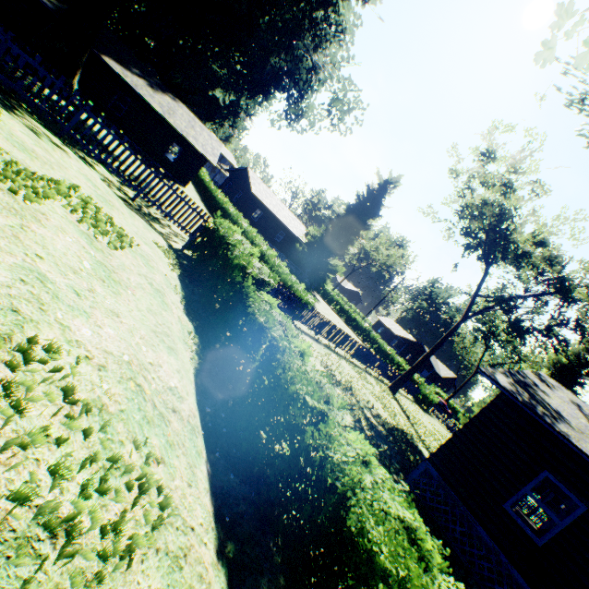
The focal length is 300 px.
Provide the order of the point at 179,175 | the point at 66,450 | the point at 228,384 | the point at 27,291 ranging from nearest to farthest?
the point at 66,450
the point at 27,291
the point at 228,384
the point at 179,175

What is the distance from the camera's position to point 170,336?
4613 millimetres

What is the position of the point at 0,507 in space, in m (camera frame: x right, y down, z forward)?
(-1.42, 1.03, 1.43)

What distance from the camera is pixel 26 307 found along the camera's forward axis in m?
2.20

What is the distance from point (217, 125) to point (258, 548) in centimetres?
5213

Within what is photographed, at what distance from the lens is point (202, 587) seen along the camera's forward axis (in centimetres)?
278

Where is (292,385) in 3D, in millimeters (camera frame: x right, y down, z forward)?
(-41, 1555, 5051)

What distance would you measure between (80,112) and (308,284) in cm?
4350

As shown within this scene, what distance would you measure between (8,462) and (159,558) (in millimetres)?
1575

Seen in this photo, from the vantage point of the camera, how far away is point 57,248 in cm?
323

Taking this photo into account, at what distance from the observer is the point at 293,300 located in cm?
1645

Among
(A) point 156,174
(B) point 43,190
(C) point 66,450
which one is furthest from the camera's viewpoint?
(A) point 156,174

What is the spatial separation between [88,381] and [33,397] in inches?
22.0

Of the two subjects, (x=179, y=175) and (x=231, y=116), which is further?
(x=231, y=116)

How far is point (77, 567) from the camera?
1552 millimetres

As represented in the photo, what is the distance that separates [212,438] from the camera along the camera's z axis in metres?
4.87

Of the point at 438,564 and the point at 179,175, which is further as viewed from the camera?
the point at 179,175

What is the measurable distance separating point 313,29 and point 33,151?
15.4 m

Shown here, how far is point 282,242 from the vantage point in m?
44.1

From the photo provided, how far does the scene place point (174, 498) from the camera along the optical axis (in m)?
2.86

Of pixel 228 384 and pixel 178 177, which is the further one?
pixel 178 177

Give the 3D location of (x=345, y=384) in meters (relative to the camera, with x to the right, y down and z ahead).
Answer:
(2.52, 4.43, 14.55)

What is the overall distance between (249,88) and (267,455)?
25.7m
